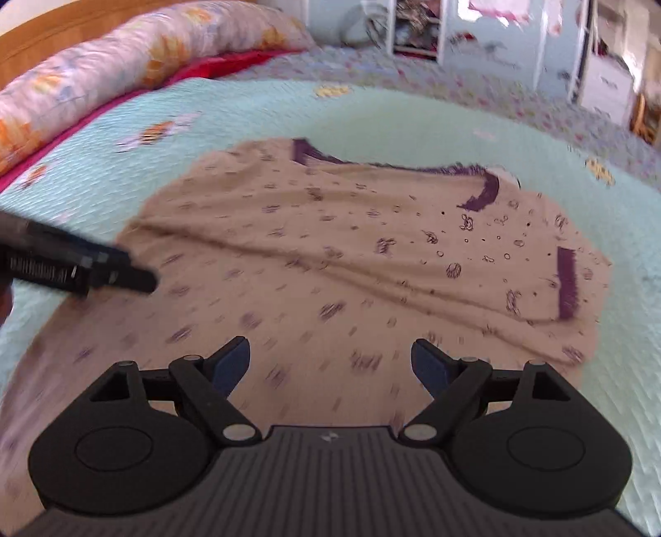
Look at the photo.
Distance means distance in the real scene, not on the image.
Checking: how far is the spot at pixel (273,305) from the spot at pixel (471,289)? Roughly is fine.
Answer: 5 inches
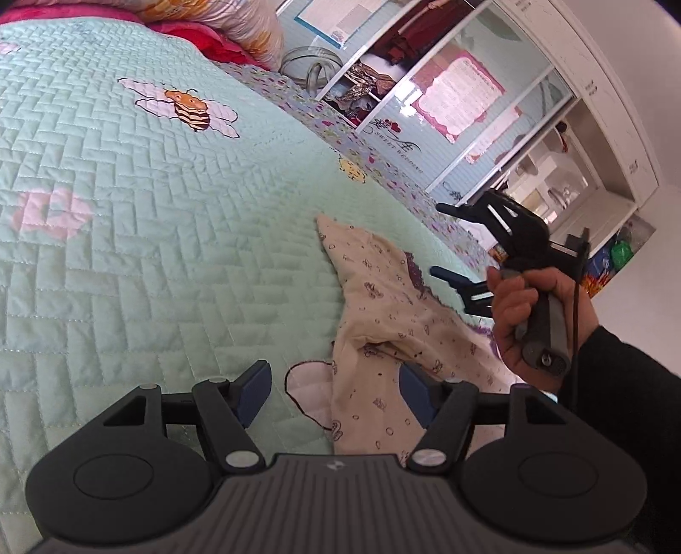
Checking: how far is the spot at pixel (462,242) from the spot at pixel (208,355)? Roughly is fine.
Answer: 43 inches
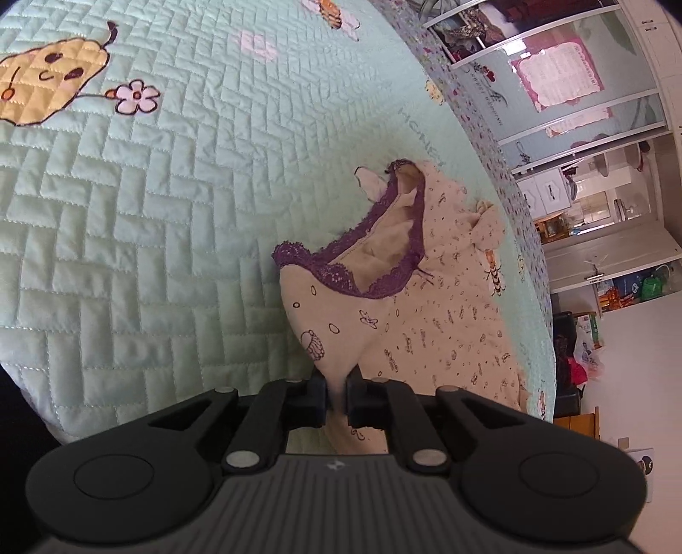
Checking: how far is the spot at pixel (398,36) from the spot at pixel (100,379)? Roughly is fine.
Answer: 35 inches
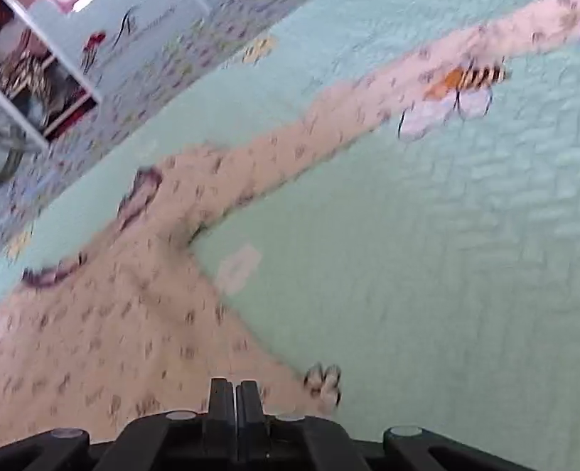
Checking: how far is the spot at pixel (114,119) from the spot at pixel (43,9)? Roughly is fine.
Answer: 55 inches
